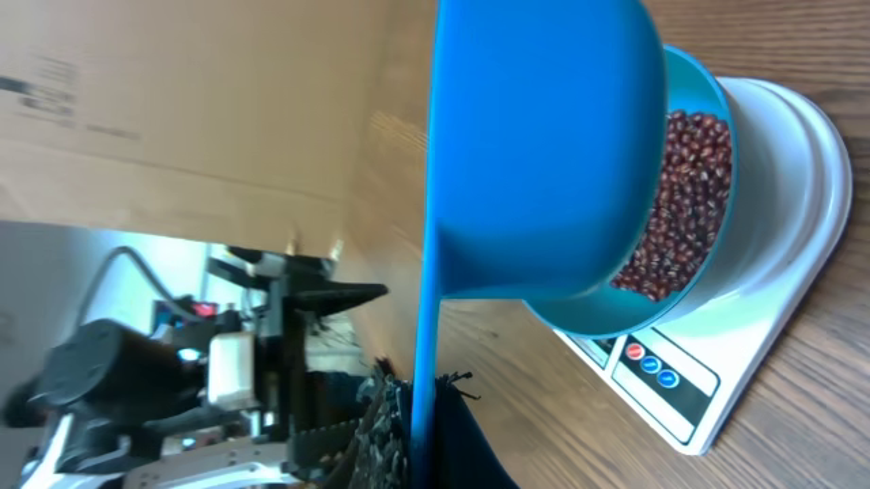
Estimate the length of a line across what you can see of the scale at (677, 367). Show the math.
True span ~ 21.0 cm
Edge pixels: (625, 401), (815, 106)
Apparent span = sqrt((815 - 625)**2 + (401 - 106)**2) = 351 px
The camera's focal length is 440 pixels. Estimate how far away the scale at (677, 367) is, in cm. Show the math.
Distance from the camera = focal length * true span / apparent span = 440 * 21.0 / 351 = 26.3 cm
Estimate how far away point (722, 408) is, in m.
0.252
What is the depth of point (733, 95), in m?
0.243
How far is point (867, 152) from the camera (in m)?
0.224
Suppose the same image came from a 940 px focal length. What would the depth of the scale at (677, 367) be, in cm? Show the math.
Distance from the camera = focal length * true span / apparent span = 940 * 21.0 / 351 = 56.2 cm
